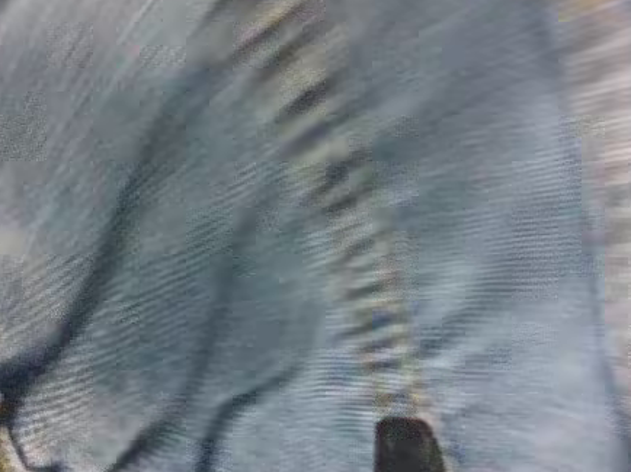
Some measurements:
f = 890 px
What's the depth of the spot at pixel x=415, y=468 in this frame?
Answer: approx. 4.4in
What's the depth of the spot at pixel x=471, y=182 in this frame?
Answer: approx. 6.3in
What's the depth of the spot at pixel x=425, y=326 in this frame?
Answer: approx. 6.4in
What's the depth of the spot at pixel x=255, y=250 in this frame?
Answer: approx. 6.5in
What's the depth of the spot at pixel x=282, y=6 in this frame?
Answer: approx. 6.1in
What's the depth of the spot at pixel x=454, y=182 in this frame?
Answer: approx. 6.4in
